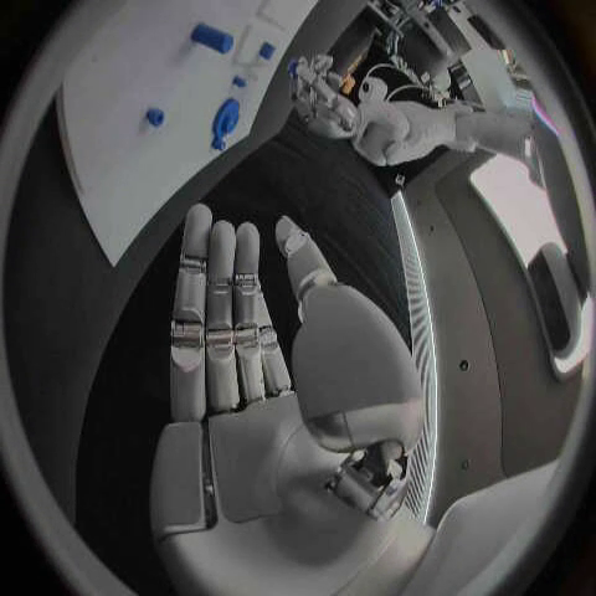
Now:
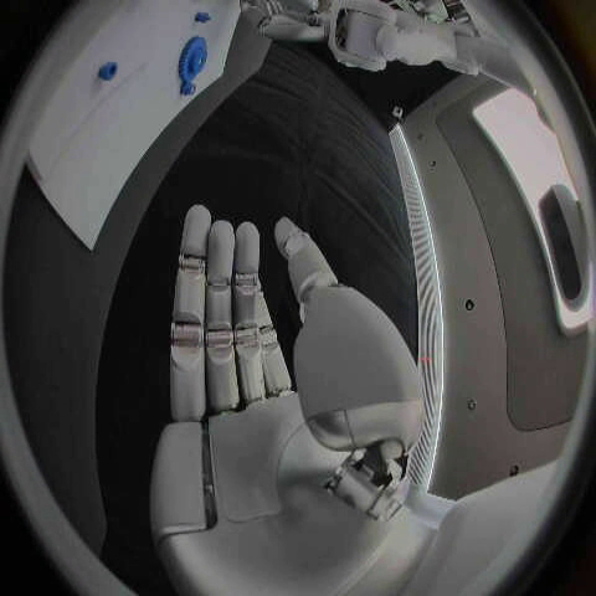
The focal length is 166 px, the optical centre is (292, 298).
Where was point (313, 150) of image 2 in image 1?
[319, 213]
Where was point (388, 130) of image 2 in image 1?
[389, 196]
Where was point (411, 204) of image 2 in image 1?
[408, 266]
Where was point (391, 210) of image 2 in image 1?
[389, 273]
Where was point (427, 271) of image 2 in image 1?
[422, 331]
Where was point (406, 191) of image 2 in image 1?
[404, 255]
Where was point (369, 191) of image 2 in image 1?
[369, 255]
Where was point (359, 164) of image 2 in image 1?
[361, 228]
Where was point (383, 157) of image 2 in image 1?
[383, 221]
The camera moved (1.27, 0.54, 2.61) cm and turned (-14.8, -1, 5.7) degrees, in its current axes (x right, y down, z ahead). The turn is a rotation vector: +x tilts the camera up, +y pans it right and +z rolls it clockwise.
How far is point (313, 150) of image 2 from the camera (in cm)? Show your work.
Same point in image 1: (319, 213)
Lens distortion: too large to triangulate
Depth by eye ≈ 94.3 cm
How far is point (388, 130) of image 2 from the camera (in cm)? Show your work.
Same point in image 1: (389, 196)
Lens distortion: too large to triangulate
Depth by eye ≈ 203.5 cm
